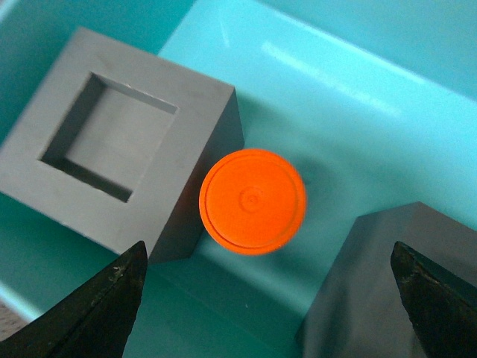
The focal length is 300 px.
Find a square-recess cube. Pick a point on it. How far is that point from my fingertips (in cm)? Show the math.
Where the fingertips would meet: pixel (262, 249), depth ≈ 10.0 cm
Square-recess cube: pixel (112, 149), depth ≈ 14.2 cm
Ahead = object depth - fingertip depth = 14.2 - 10.0 = 4.2 cm
Right of the fingertips ≈ -6.9 cm
Down from the fingertips ≈ -3.8 cm
Straight-line distance = √(ahead² + right² + down²) = √(4.2² + (-6.9)² + (-3.8)²) = 8.9 cm
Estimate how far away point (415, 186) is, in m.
0.195
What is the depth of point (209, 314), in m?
0.180
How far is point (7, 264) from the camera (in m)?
0.119
